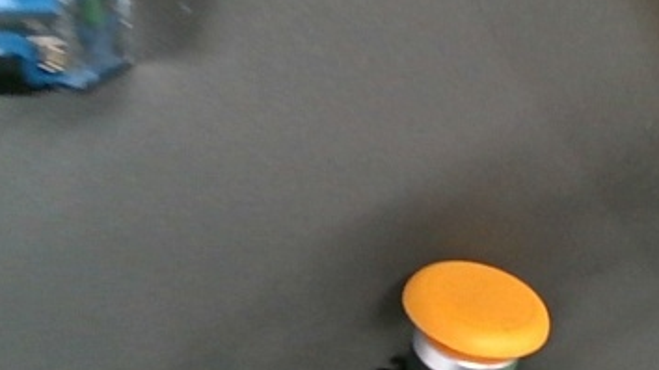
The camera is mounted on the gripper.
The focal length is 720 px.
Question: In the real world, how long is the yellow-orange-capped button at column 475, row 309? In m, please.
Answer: 0.039 meters

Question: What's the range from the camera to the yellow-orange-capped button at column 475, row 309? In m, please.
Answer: 0.187 meters

